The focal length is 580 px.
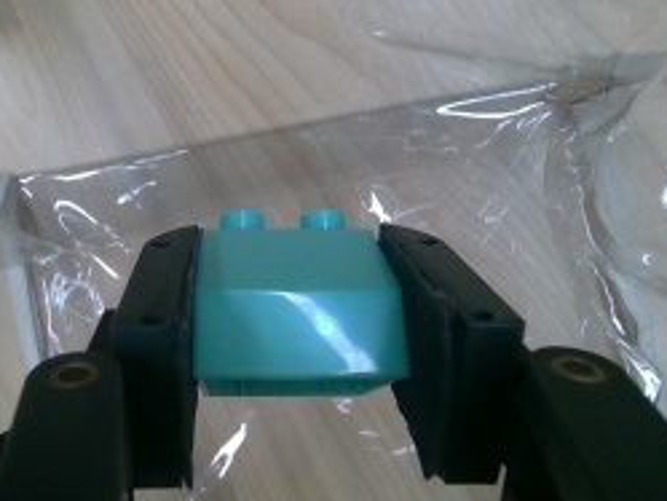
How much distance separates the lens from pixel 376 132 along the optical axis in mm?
241

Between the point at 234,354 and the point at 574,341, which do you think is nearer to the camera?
the point at 234,354

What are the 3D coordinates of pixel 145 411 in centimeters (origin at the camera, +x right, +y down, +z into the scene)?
(-2.3, 2.0, 7.1)

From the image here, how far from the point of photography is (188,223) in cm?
23.5

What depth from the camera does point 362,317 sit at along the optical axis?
0.089 m

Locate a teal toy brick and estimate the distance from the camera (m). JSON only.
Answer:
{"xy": [295, 304], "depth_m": 0.088}

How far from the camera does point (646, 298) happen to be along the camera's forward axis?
0.832 feet

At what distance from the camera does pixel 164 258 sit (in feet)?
0.290

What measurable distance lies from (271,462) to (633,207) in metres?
0.178

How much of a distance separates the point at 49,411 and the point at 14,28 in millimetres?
227

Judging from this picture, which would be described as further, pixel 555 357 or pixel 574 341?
pixel 574 341

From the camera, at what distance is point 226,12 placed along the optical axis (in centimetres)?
23.3

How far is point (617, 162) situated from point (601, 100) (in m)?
0.025

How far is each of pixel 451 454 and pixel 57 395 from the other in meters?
0.051

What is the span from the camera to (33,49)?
0.227m

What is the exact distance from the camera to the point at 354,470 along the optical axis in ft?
0.804

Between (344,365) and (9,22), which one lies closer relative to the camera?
(344,365)

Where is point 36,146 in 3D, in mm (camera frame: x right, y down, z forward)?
(-125, -44, 228)
